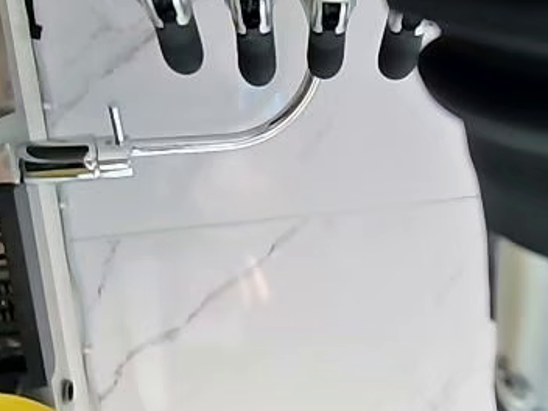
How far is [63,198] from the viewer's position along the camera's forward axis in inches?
24.53

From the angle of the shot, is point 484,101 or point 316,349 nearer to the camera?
point 484,101

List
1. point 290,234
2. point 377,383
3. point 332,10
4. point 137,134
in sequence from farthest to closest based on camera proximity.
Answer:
point 377,383 → point 290,234 → point 137,134 → point 332,10

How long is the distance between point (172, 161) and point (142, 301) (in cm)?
19.9

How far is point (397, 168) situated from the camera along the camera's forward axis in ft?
2.276

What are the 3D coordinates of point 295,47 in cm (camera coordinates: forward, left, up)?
(61.6, -2.7, 20.7)

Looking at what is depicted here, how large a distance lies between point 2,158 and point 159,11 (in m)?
0.370

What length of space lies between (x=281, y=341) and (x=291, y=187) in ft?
0.798

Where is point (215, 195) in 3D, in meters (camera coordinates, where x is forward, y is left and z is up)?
(0.658, 0.077, 0.015)

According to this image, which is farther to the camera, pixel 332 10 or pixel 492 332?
pixel 492 332

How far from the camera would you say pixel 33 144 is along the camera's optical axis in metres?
0.477

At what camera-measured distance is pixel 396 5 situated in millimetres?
63

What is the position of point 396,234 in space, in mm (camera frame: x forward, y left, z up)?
(727, -188, -44)

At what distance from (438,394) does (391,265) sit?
278mm

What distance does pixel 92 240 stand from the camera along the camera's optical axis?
0.647m

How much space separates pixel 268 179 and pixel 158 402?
36.3 centimetres

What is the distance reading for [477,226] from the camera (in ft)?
2.457

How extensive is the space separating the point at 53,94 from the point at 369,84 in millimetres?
393

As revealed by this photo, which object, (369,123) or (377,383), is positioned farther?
(377,383)

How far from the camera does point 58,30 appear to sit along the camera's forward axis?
1.842 ft

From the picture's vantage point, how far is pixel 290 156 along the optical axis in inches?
25.97

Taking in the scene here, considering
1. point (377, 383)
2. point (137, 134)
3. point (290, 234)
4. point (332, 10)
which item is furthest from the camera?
point (377, 383)

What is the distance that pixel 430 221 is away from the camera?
0.731 meters
